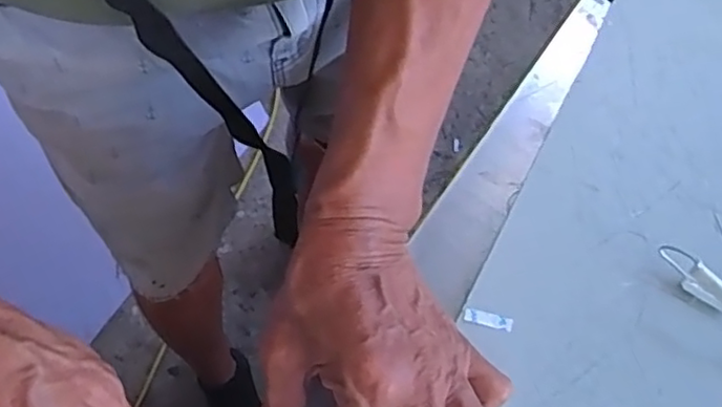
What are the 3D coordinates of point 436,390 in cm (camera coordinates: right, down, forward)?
(3.3, 8.3, 29.6)

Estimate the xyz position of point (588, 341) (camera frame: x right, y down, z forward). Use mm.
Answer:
(118, 72, 349)

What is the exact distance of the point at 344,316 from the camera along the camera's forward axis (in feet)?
0.970

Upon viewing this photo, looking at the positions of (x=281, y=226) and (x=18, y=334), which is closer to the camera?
(x=18, y=334)

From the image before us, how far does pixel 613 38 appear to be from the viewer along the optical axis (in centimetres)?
40.8

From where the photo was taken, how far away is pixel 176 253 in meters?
0.634

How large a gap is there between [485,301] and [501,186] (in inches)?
2.68

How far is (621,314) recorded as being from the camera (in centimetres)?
35.3

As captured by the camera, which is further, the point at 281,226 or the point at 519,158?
the point at 281,226

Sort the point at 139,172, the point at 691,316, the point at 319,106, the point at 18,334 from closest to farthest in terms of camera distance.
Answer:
the point at 18,334
the point at 691,316
the point at 139,172
the point at 319,106

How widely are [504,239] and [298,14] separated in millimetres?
186

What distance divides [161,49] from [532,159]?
0.211m

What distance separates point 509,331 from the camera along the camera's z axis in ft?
1.150

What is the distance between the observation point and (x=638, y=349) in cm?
34.7

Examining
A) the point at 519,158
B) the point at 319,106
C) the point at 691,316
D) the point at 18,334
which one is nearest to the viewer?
the point at 18,334

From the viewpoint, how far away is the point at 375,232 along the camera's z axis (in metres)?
0.316

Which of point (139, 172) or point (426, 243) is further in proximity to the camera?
point (139, 172)

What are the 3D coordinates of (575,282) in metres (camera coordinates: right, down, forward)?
(0.115, 0.043, 0.360)

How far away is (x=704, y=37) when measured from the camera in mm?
409

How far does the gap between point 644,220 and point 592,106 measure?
0.075m

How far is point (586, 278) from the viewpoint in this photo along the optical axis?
1.185 feet

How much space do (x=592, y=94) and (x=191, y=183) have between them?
32.4 centimetres

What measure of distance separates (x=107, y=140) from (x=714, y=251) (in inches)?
15.58
